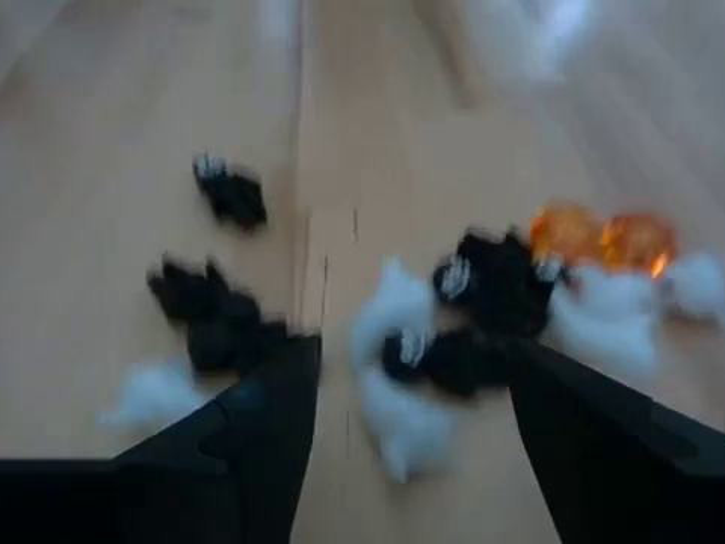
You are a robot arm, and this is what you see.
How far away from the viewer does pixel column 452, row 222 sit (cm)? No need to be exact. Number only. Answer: 18
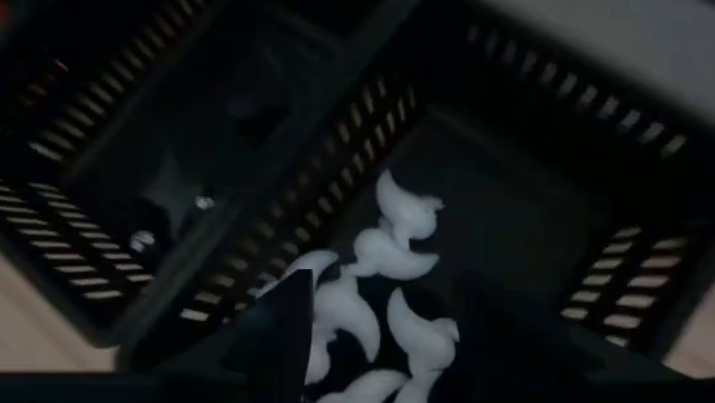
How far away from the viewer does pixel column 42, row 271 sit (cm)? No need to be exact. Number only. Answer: 12
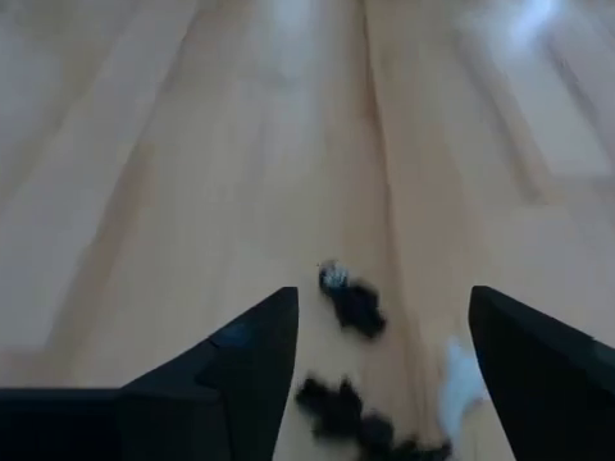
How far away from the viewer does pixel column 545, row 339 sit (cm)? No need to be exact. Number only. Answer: 7
